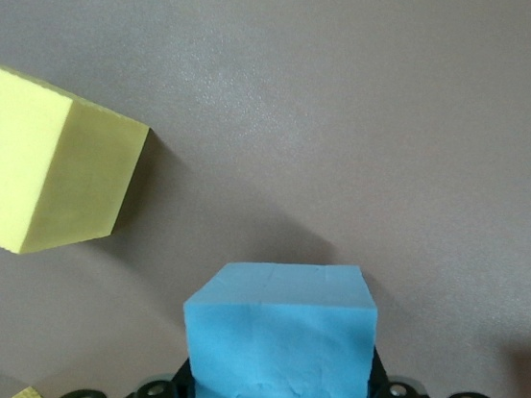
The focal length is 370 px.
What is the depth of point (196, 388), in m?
0.13
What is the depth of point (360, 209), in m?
0.19
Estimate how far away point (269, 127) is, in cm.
18.8
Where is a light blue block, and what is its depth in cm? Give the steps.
Location: (282, 334)
Edges: (190, 358), (372, 358)
Size in the image = 372 - 190 = 182 px
True size ≈ 5.8 cm
Distance from the camera = focal length · true size / size in the image = 370 · 5.8 / 182 = 11.8 cm
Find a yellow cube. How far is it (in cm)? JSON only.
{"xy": [69, 151], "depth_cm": 14.2}
